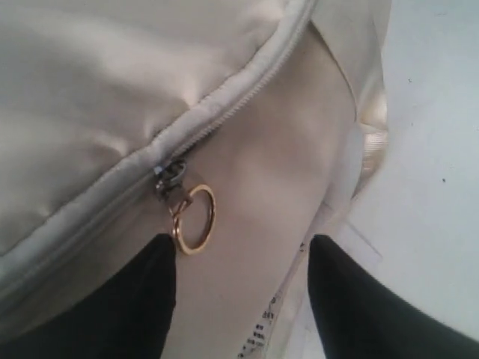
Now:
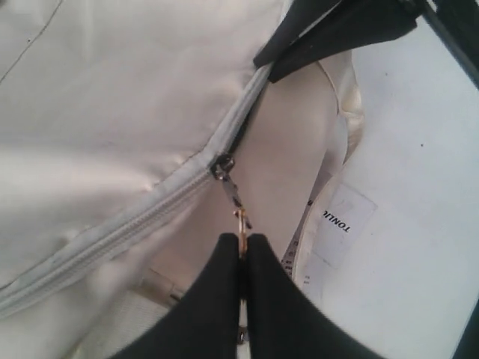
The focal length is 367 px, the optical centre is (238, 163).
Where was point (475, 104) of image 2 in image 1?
out of view
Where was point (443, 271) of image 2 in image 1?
hidden
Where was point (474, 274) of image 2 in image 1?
out of view
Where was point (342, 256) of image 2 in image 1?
hidden
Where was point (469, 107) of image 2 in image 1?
out of view
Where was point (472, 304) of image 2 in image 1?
out of view
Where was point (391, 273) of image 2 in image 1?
hidden
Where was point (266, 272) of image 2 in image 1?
on the gripper
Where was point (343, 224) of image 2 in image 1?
hidden
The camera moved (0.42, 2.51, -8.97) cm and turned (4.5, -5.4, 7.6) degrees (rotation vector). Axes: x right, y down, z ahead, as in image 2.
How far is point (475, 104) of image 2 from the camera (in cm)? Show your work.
Same point in image 1: out of view, so can't triangulate
Depth by eye ≈ 36.5 cm
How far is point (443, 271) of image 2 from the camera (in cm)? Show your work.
Same point in image 1: hidden, so can't triangulate
Depth by eye ≈ 29.5 cm
